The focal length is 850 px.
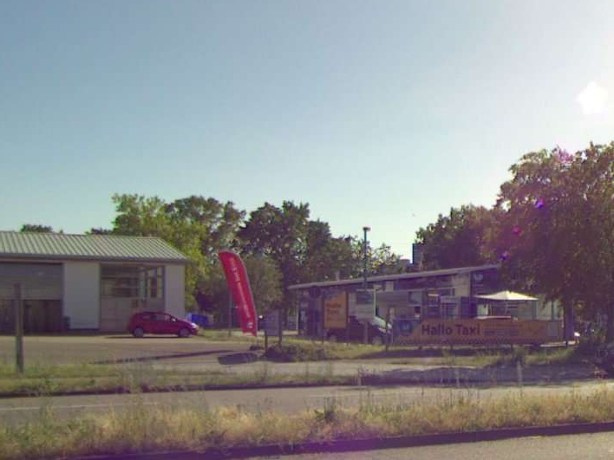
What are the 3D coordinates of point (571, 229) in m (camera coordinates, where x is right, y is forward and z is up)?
(9.64, 30.12, 0.10)

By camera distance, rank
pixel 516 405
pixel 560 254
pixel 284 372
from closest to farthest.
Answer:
pixel 516 405 → pixel 284 372 → pixel 560 254

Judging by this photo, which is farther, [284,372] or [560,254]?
[560,254]

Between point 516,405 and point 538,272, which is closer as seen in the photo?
point 516,405

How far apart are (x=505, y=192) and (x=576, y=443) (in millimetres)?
23107

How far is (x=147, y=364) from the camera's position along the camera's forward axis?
25321 mm

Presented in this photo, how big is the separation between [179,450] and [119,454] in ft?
1.76

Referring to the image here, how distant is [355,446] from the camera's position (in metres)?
8.84

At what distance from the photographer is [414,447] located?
8.93 m

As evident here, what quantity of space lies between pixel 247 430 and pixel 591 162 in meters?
25.9

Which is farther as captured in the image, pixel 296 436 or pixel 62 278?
pixel 62 278

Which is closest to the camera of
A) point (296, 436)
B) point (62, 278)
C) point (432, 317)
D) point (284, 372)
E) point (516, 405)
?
point (296, 436)

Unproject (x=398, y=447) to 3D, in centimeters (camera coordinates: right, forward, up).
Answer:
(97, 889, -221)

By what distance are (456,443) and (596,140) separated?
85.7ft

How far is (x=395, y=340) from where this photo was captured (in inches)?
1379

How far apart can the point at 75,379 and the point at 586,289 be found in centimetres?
1884

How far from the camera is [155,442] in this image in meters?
8.57

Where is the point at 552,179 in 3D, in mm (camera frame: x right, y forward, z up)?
(9062, 30715, 1845)

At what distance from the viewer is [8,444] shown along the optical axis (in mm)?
8281

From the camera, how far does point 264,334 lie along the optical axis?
38.3 m

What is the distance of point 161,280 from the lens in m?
57.9

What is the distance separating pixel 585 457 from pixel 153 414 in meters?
4.40

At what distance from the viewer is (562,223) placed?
30.6 metres
